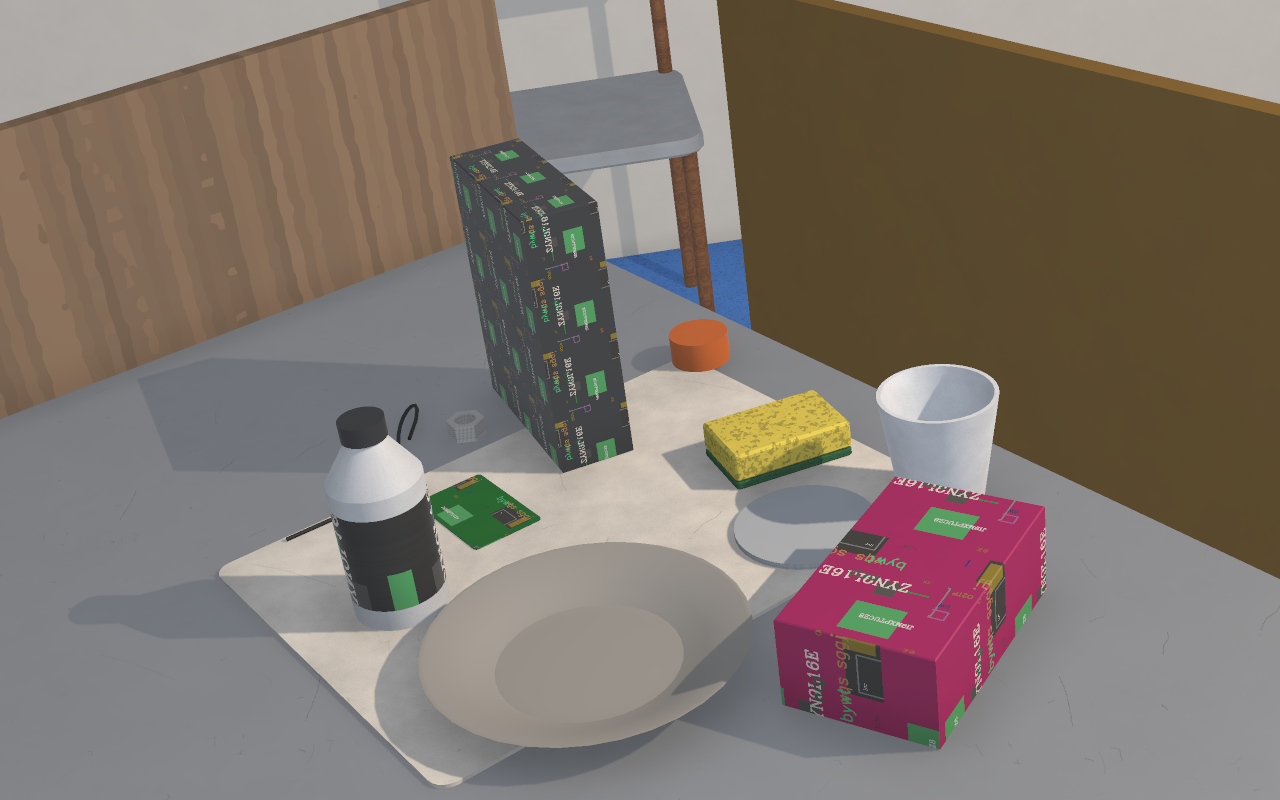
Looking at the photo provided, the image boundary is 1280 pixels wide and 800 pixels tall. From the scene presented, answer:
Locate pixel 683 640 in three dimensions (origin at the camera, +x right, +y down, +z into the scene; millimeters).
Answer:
(26, 146, 1052)

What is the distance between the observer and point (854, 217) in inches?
67.48

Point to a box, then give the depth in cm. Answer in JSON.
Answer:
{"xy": [544, 301], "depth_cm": 119.0}

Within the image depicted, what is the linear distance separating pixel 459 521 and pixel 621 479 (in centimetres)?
11.9

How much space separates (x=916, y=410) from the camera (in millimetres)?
1166

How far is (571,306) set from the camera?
1.200 meters

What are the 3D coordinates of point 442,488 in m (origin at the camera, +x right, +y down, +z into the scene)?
(-0.143, 0.064, 1.256)

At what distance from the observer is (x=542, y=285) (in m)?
1.184

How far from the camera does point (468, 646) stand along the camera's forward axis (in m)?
1.062

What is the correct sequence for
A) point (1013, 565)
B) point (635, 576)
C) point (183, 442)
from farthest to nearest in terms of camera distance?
1. point (183, 442)
2. point (635, 576)
3. point (1013, 565)

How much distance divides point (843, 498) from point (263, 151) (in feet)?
2.102

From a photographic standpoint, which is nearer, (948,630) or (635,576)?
(948,630)

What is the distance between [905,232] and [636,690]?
0.765 meters

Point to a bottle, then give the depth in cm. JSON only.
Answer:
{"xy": [384, 526], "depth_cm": 107.0}

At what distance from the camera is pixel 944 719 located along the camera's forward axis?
0.945 m

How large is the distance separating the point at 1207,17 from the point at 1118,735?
9.859ft

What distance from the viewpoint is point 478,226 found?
1269 millimetres

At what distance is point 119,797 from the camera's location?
1.000 meters

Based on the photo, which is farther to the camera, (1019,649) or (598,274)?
(598,274)
